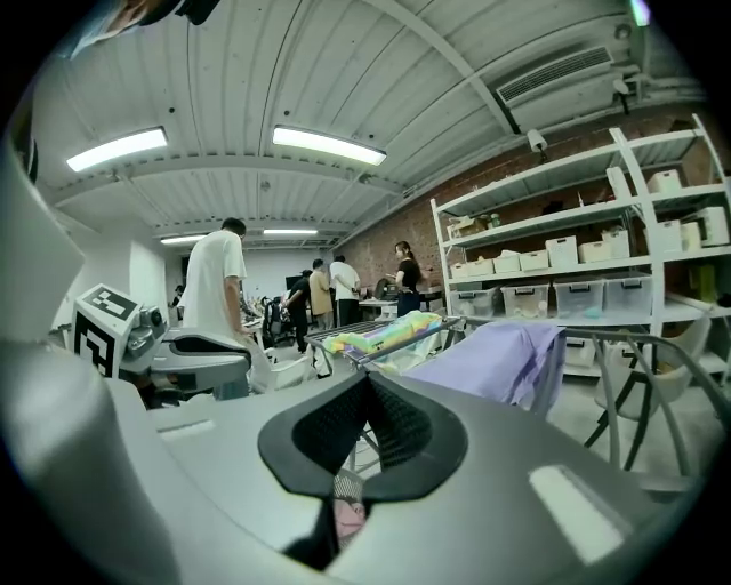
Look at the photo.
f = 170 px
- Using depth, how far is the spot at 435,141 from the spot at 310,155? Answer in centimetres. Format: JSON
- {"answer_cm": 167.8}
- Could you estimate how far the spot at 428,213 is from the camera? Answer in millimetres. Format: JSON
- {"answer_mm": 2614}
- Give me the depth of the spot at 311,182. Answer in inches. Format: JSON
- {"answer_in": 96.6}
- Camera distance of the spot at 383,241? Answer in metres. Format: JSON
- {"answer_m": 3.646}
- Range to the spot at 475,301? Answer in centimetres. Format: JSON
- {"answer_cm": 146.9}
